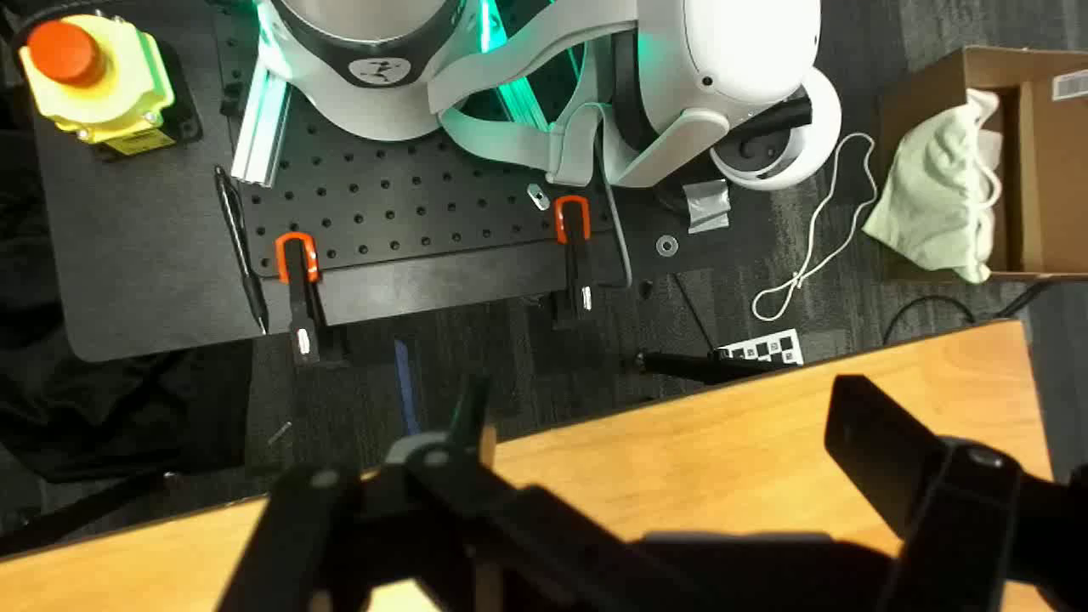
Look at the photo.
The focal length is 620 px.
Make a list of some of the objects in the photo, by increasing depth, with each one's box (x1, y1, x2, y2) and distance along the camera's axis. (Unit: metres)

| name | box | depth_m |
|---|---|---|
| white VR headset | [258, 0, 842, 190] | 0.340 |
| orange black clamp | [275, 232, 324, 366] | 0.492 |
| black pen | [214, 165, 269, 335] | 0.497 |
| black perforated board | [217, 8, 612, 276] | 0.512 |
| orange black clamp | [553, 196, 593, 324] | 0.527 |
| cardboard box | [878, 46, 1088, 280] | 1.401 |
| black white checkered board | [723, 329, 804, 366] | 1.504 |

